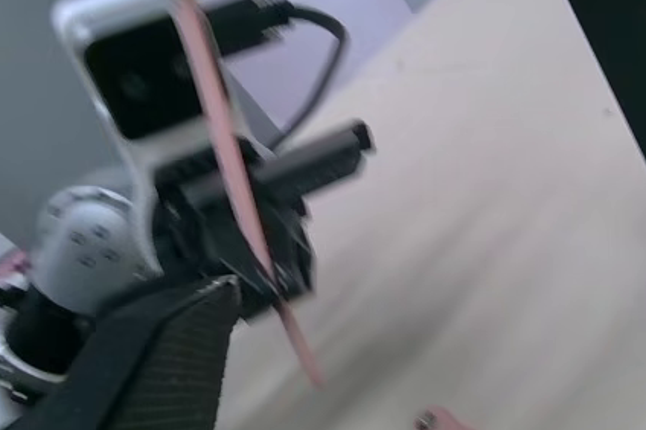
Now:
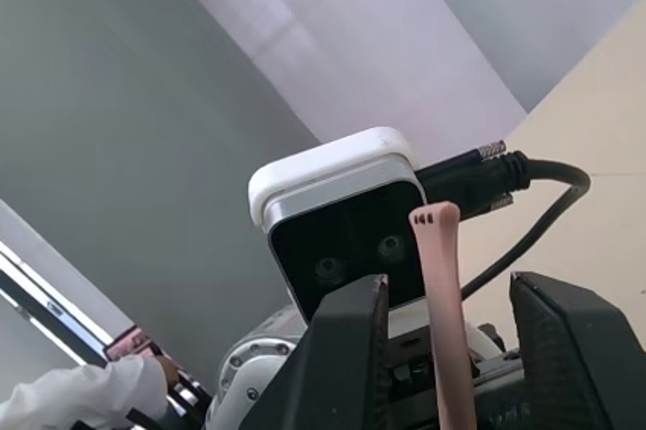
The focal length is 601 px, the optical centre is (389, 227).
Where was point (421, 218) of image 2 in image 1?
moved
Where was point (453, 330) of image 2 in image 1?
moved
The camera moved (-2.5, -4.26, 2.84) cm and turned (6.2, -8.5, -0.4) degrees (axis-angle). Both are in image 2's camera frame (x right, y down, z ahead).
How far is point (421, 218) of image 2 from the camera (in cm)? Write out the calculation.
In image 1: it moved, so can't triangulate
Estimated depth ≈ 10.8 cm
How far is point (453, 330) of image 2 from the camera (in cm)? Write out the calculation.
In image 1: it moved, so can't triangulate
Estimated depth ≈ 10.2 cm
